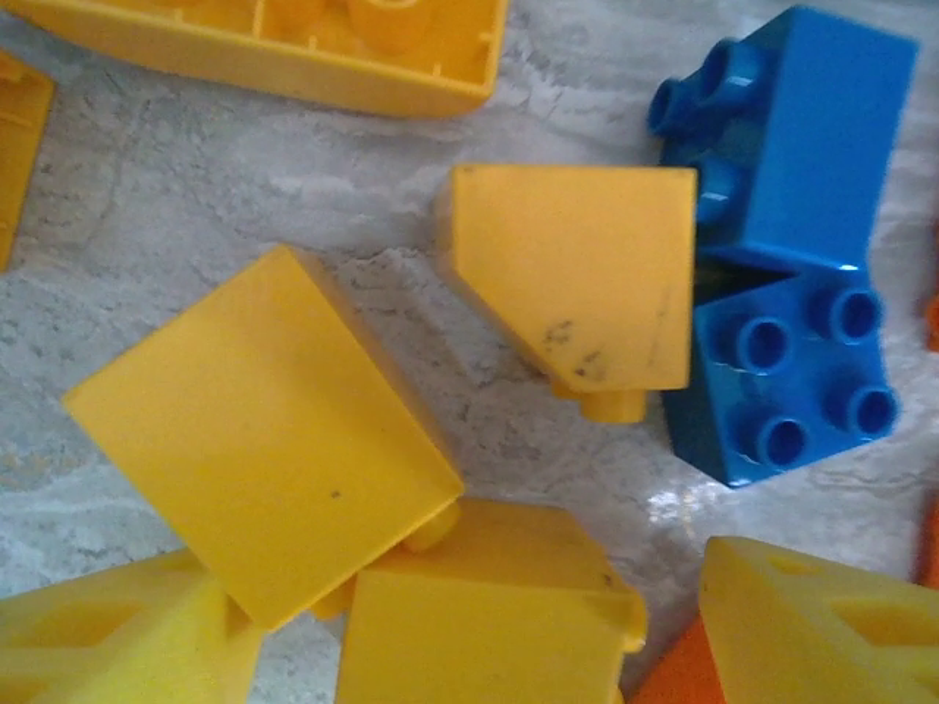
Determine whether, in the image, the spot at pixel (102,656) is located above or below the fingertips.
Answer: The spot at pixel (102,656) appears below the fingertips in the image.
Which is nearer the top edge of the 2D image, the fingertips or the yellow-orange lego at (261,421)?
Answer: The yellow-orange lego at (261,421) is nearer the top of the 2D image than the fingertips.
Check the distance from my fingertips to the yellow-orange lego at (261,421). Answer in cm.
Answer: About 4.5 cm from the yellow-orange lego at (261,421).
